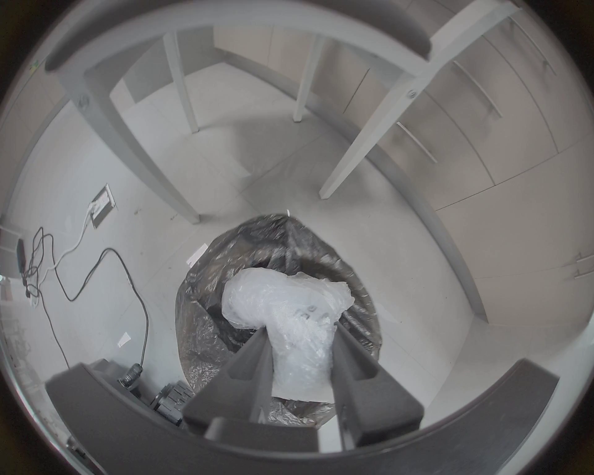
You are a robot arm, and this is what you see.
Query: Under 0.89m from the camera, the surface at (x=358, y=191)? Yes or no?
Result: yes
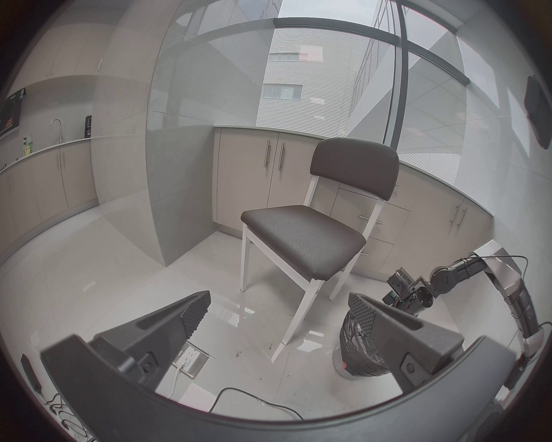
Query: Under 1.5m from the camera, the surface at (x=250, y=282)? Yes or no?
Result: yes
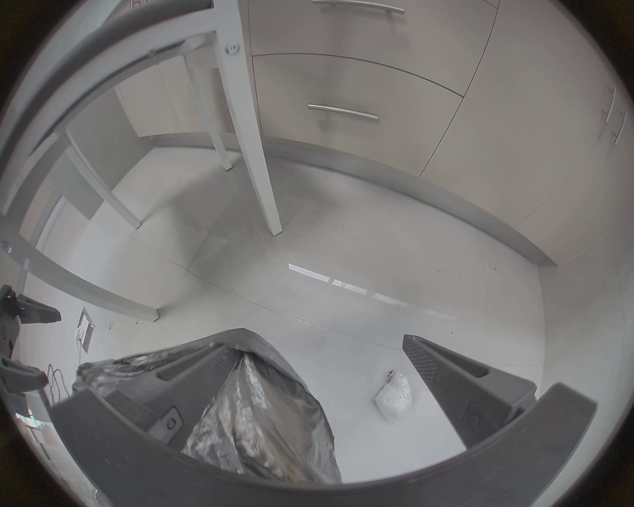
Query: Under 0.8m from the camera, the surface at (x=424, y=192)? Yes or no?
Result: yes
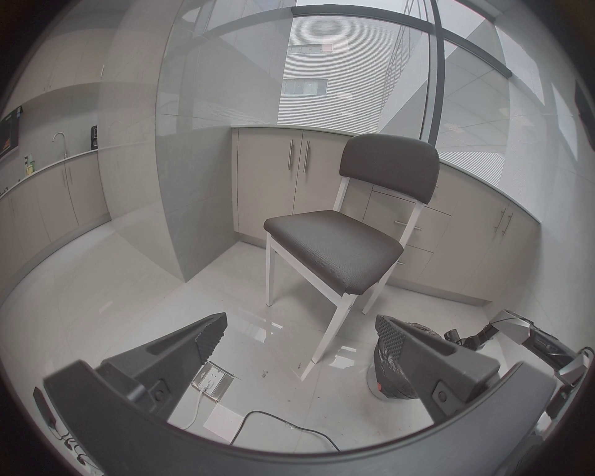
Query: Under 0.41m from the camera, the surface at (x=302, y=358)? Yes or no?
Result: no
